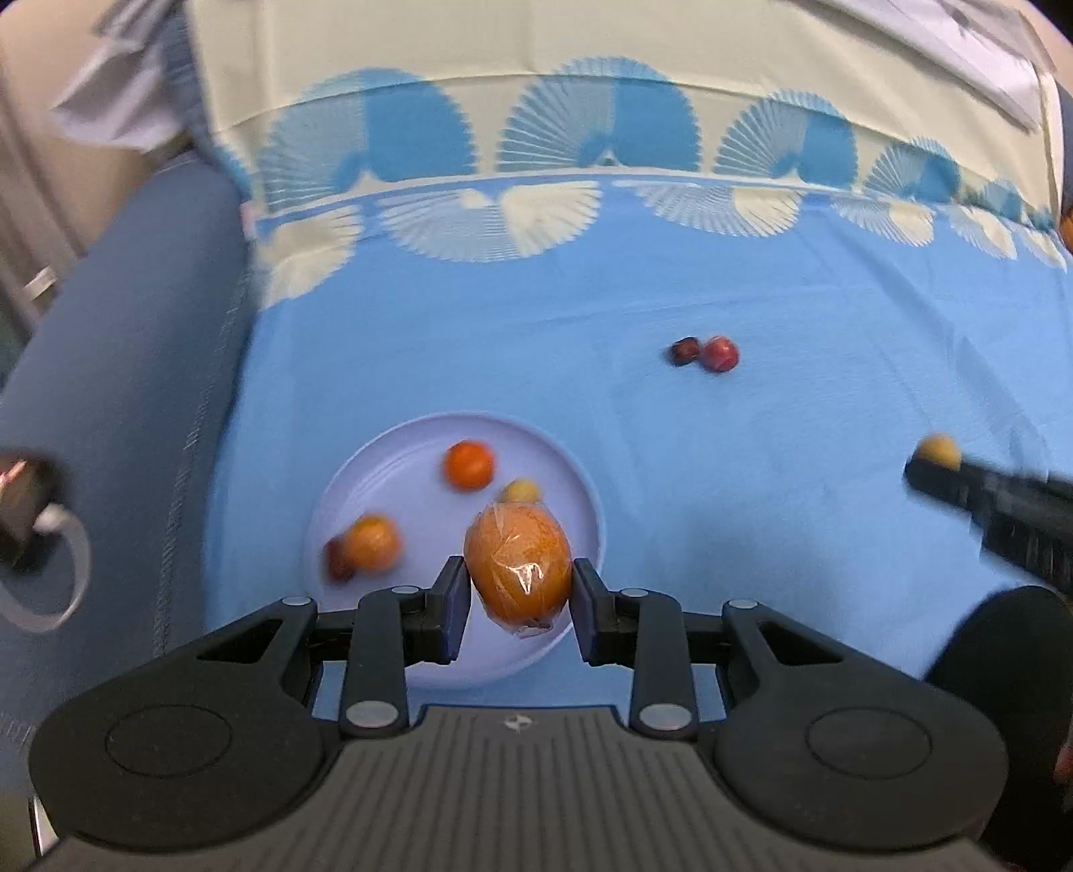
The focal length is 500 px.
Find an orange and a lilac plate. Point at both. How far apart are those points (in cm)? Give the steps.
Orange: pixel (467, 461), depth ~ 34.9 cm
Lilac plate: pixel (393, 476), depth ~ 36.4 cm
Difference in the image plane ~ 5.9 cm
Depth difference = 36.4 - 34.9 = 1.5 cm
Straight-line distance = sqrt(difference in the image plane**2 + depth difference**2) = sqrt(5.9**2 + 1.5**2) = 6.1 cm
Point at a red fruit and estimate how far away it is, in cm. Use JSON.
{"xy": [721, 355], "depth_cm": 40.2}
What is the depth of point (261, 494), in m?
0.362
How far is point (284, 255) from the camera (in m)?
0.539
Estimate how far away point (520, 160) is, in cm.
54.8
